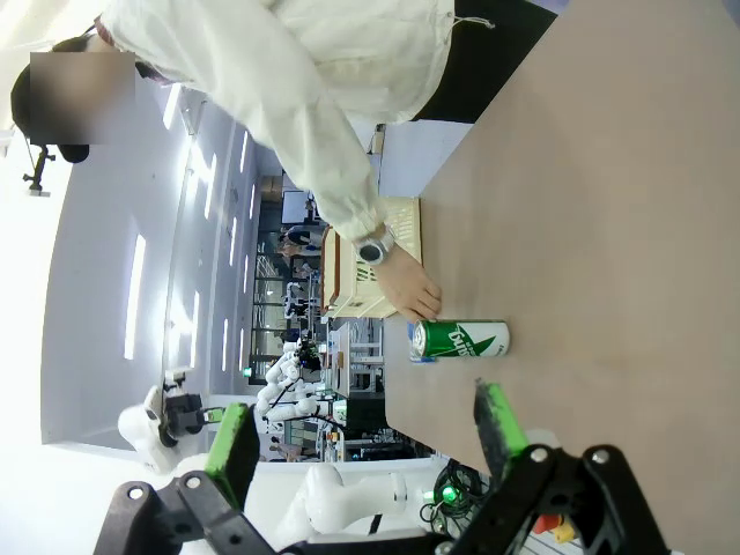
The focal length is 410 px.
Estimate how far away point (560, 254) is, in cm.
46.8
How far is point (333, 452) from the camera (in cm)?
282.1
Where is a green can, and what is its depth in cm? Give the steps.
Location: (461, 338)
Edges: (460, 320), (460, 356)
Size in the image = 356 - 320 = 36 px
Real size ~ 5.0 cm
Depth = focal length * real size / size in the image = 410 * 5.0 / 36 = 56.9 cm
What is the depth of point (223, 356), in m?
4.645
